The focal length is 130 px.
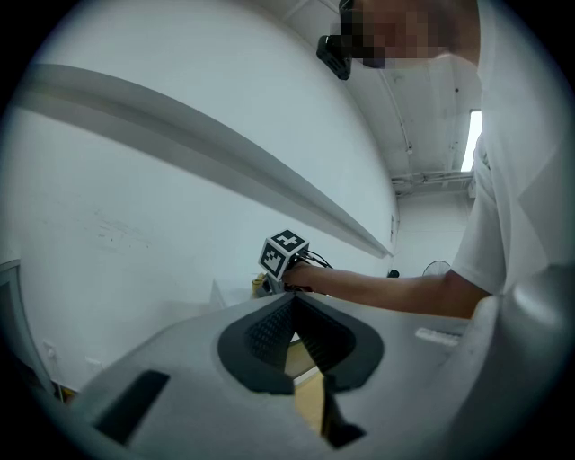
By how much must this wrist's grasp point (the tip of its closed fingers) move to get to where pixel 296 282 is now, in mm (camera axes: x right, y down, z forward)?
(8, 55, 155)

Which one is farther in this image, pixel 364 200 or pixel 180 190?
pixel 364 200

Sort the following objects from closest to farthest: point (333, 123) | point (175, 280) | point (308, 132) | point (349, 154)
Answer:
point (175, 280), point (308, 132), point (333, 123), point (349, 154)

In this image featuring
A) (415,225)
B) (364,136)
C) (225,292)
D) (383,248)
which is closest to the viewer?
(225,292)

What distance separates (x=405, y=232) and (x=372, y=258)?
1.94 m

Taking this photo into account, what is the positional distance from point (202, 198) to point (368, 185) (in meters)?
1.52

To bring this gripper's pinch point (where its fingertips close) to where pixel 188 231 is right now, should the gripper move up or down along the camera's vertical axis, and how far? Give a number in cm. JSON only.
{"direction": "up", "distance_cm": 4.6}

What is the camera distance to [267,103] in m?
0.48

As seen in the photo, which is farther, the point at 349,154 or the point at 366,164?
the point at 366,164

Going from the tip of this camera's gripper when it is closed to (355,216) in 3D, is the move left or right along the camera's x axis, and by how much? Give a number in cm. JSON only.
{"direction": "right", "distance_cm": 53.3}

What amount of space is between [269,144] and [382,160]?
2.54 m

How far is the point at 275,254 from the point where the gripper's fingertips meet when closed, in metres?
0.14

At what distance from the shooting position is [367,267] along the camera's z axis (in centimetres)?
172.1

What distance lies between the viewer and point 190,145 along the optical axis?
1.421 ft

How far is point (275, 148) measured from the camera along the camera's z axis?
521 millimetres

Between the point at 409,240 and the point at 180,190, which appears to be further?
the point at 409,240

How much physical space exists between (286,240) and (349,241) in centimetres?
123.7

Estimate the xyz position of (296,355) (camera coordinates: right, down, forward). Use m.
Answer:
(0.017, 0.293, 0.247)

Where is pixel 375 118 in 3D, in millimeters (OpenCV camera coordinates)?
(1275, -1634, 1443)

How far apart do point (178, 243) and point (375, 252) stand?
2.42 meters

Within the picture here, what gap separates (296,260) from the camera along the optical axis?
301mm

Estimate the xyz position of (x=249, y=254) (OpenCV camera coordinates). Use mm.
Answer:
(-189, 121, 628)

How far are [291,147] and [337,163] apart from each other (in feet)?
1.44

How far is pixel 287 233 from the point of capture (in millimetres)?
284

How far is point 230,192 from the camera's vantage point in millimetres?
565

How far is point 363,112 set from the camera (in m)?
1.44

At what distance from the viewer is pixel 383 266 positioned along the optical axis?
2390mm
